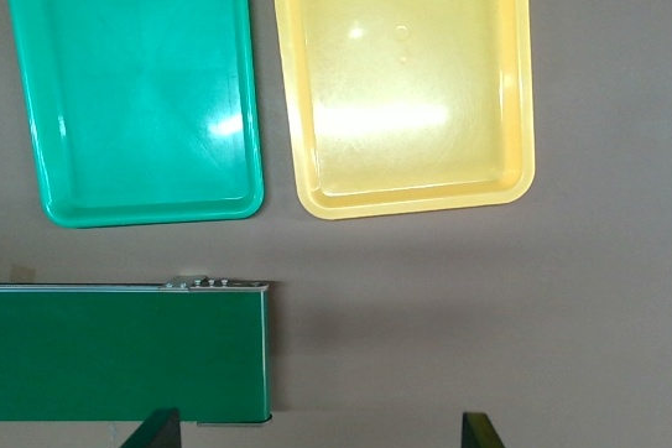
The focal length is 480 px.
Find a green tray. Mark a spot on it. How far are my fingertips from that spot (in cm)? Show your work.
Where the fingertips would meet: pixel (325, 423), depth ~ 16.4 cm
Green tray: pixel (133, 37), depth ~ 53.2 cm
Forward = object depth - fingertip depth = 53.2 - 16.4 = 36.8 cm
Right of the fingertips ~ -24.0 cm
Down from the fingertips ~ -29.7 cm
Distance = sqrt(forward**2 + right**2 + down**2) = sqrt(36.8**2 + (-24.0)**2 + (-29.7)**2) = 53.0 cm
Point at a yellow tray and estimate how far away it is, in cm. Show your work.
Pixel: (405, 43)
Edges: (285, 85), (530, 76)
Apparent size = sqrt((530 - 285)**2 + (85 - 76)**2) = 245 px
Physical size ~ 26.5 cm
Distance = focal length * physical size / apparent size = 480 * 26.5 / 245 = 51.9 cm
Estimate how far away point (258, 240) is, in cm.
56.7
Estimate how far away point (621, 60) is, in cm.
53.3
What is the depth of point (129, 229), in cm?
56.6
